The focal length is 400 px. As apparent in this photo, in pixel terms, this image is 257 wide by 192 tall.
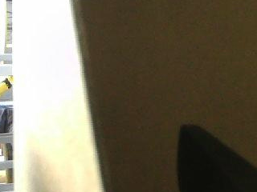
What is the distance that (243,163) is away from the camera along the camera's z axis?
9.9 cm

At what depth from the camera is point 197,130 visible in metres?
0.116

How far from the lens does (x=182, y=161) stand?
0.382 feet

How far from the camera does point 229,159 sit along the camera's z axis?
0.100 m

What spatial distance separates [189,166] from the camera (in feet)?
0.369
